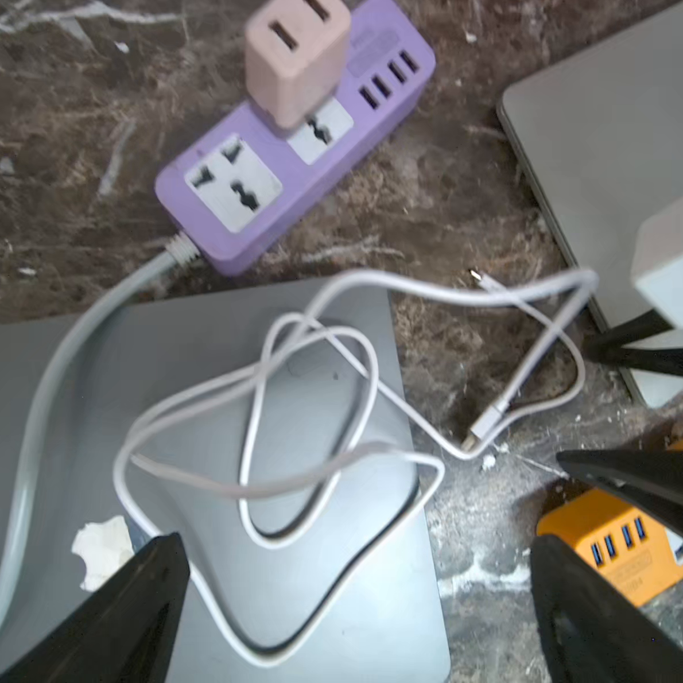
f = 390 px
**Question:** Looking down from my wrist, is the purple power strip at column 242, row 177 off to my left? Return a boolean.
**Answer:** true

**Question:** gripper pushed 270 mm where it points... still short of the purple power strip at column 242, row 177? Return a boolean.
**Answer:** false

